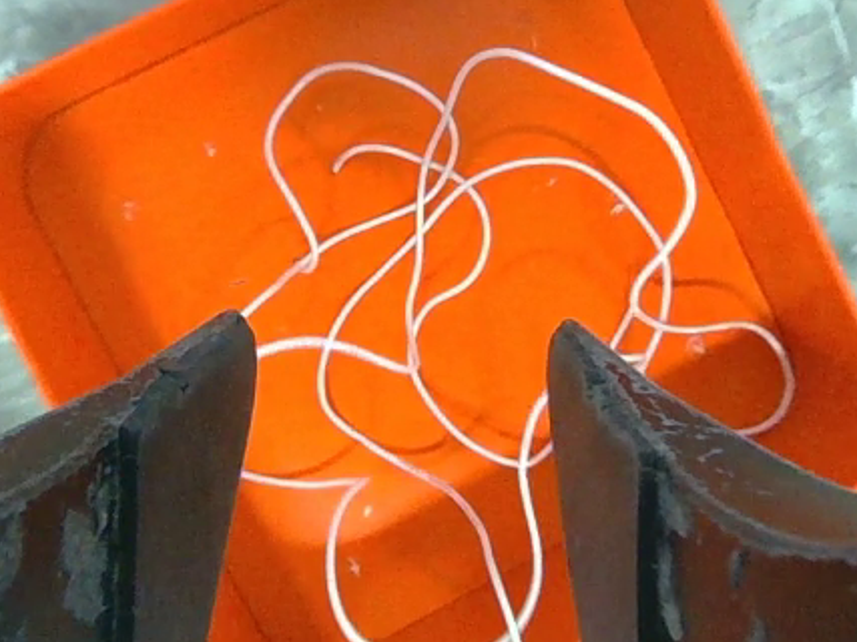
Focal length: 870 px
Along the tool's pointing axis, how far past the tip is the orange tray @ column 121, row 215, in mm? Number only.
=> 79
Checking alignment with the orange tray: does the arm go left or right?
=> left
